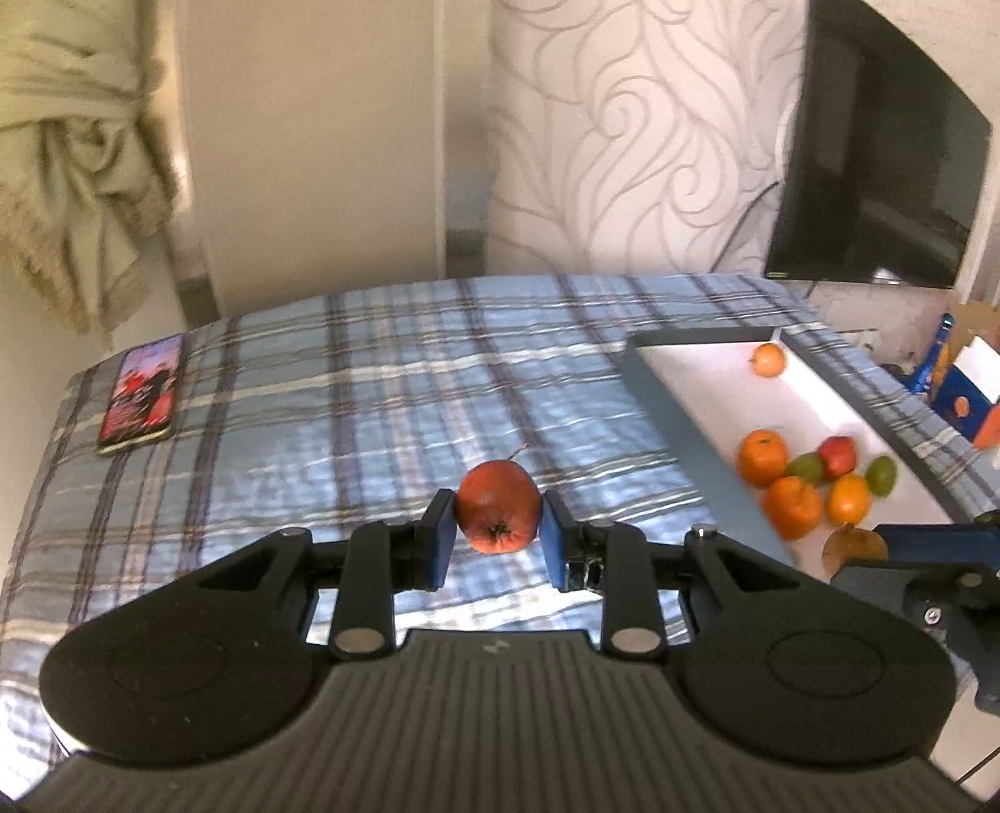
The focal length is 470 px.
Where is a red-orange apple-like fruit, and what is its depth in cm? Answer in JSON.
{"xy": [499, 515], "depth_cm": 14.2}
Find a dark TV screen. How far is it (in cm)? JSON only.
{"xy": [875, 188], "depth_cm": 58.2}
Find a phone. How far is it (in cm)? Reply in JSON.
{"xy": [142, 402], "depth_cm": 31.9}
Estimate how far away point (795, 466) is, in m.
0.257
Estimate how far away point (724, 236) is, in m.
0.673
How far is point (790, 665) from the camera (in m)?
0.047
